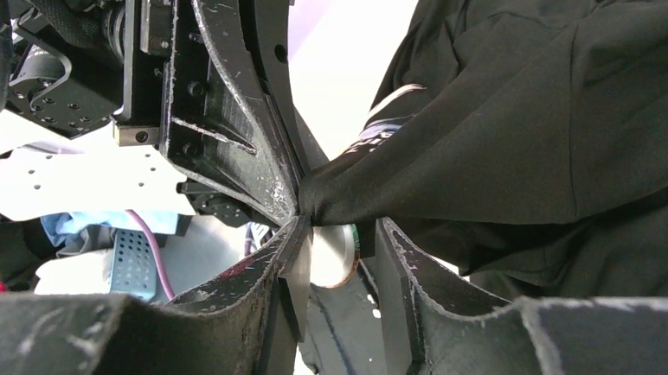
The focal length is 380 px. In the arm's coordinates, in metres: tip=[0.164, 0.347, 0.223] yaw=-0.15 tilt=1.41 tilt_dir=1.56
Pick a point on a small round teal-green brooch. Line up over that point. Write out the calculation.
Small round teal-green brooch: at (332, 256)
Going straight down, the gripper lands at: (340, 221)
Error right in the image ≈ -0.001 m
Error up in the image ≈ -0.015 m
Image right, in the arm's axes = (cos(yaw), sin(yaw)) = (cos(-0.15), sin(-0.15)) = (0.989, -0.149)
Image up, in the arm's axes = (-sin(yaw), cos(yaw)) = (0.149, 0.989)
Move = error right · image right + error up · image up = -0.001 · (0.989, -0.149) + (-0.015) · (0.149, 0.989) = (-0.003, -0.015) m
Target = tip + move = (0.164, 0.347) + (-0.003, -0.015) = (0.161, 0.332) m
Length of the move = √((-0.003)² + (-0.015)²) = 0.015 m
Already lined up (within 0.02 m)? 0.015 < 0.02, so yes
